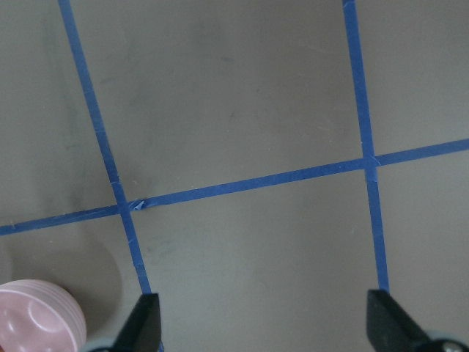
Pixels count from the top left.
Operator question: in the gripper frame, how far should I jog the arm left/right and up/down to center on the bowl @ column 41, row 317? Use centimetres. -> In the gripper's own frame, pointing the fingers straight at the bowl @ column 41, row 317 calls for a shift of 22.5 centimetres to the left and 11.5 centimetres down.
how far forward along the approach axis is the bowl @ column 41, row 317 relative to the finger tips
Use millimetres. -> The approach-axis offset between the TCP and the bowl @ column 41, row 317 is 194 millimetres.
